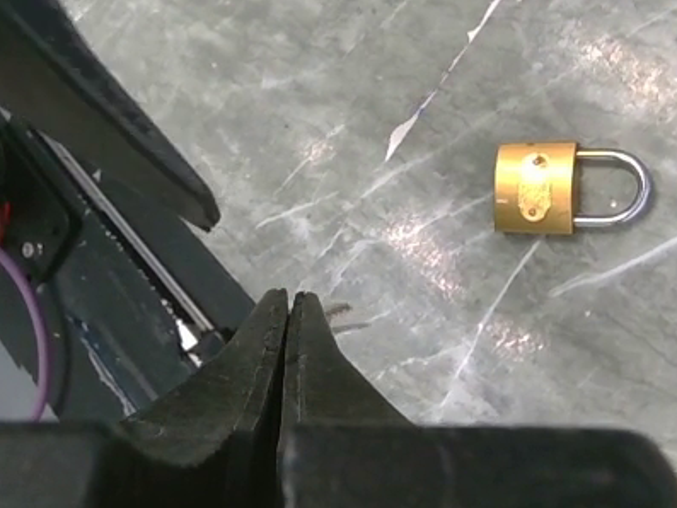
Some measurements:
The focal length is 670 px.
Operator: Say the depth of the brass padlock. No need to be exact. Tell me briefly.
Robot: The depth of the brass padlock is 10 inches.
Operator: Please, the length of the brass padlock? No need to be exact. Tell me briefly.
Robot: Taking its longest dimension, the brass padlock measures about 2 inches.
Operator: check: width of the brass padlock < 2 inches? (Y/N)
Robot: Y
